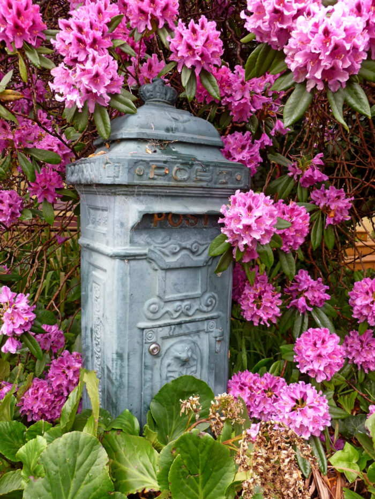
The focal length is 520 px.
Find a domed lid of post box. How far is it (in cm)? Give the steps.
Position in the image: (163, 120)
Endpoints: (113, 120), (217, 130)
Size in the image = sqrt((217 - 113)**2 + (130 - 120)**2) = 104 px
Actual size ~ 23.3 cm
Depth = focal length * actual size / size in the image = 520 * 23.3 / 104 = 116.5 cm
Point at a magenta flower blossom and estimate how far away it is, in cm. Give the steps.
Position in the image: (249, 220)
Endpoints: (251, 257), (252, 190)
Size in the image = sqrt((252 - 251)**2 + (257 - 190)**2) = 67 px
Actual size ~ 13.9 cm
Depth = focal length * actual size / size in the image = 520 * 13.9 / 67 = 107.9 cm
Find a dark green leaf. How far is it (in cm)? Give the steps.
Position in the image: (297, 104)
Endpoints: (285, 127), (305, 83)
Size in the image = sqrt((305 - 285)**2 + (127 - 83)**2) = 48 px
Actual size ~ 9.2 cm
Depth = focal length * actual size / size in the image = 520 * 9.2 / 48 = 99.7 cm
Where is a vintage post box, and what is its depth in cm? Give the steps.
Position in the image: (155, 253)
Endpoints: (144, 421), (160, 82)
Size in the image = sqrt((160 - 144)**2 + (421 - 82)**2) = 339 px
Actual size ~ 76.2 cm
Depth = focal length * actual size / size in the image = 520 * 76.2 / 339 = 116.9 cm
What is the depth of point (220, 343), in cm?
129.4
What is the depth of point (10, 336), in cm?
127.0
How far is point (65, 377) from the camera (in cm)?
138.2
